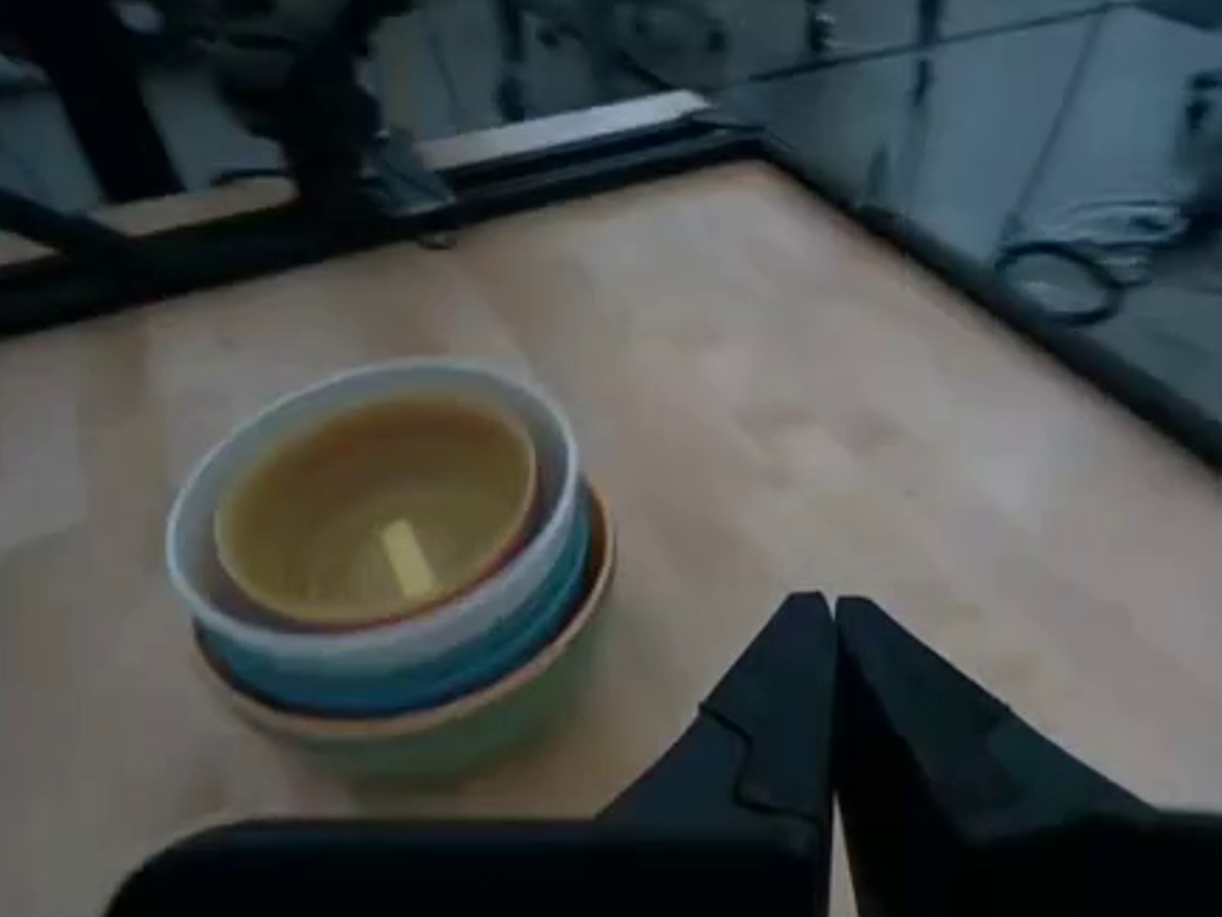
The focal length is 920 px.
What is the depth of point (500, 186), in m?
0.76
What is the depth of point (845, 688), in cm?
8.4
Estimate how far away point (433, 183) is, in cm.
72.9
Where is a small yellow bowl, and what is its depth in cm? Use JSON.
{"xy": [374, 514], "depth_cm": 38.6}
